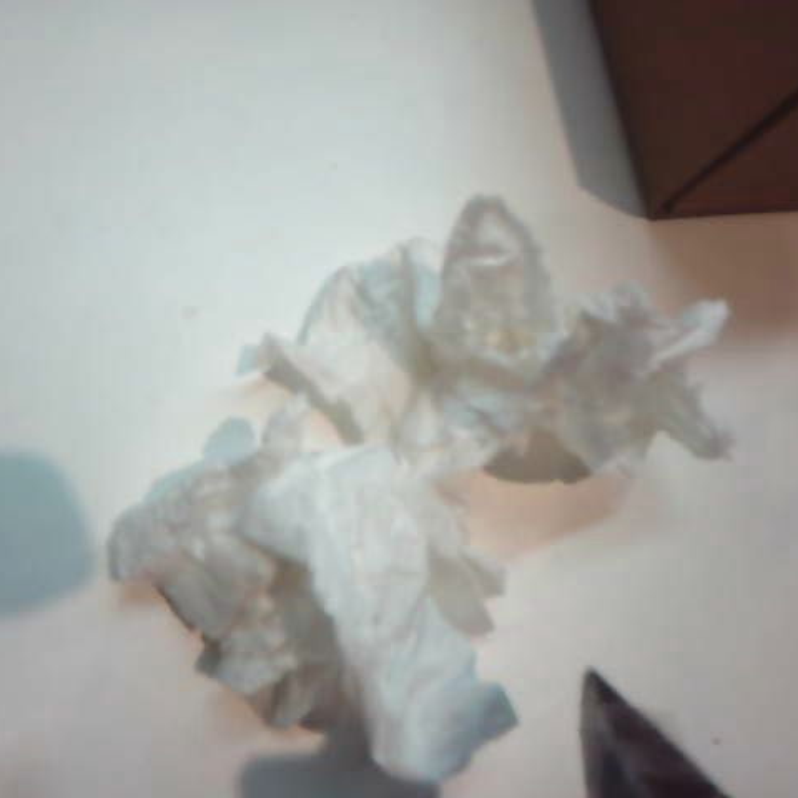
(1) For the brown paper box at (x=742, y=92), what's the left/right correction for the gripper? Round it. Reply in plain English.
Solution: About 8 cm right.
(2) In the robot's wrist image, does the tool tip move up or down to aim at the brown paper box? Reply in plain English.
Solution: Shift up, then it points at the brown paper box.
